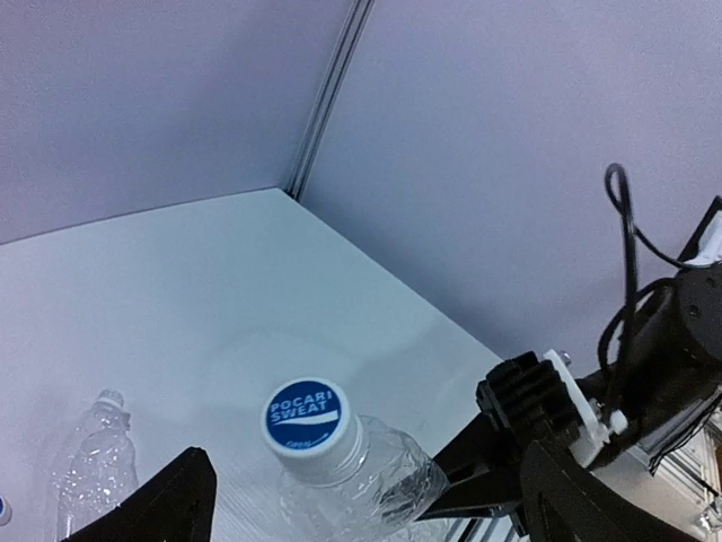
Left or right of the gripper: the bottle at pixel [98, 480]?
left
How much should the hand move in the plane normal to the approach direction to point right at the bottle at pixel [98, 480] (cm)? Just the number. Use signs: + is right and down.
[-25.4, 23.0]
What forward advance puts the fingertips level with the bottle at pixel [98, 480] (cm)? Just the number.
10.2
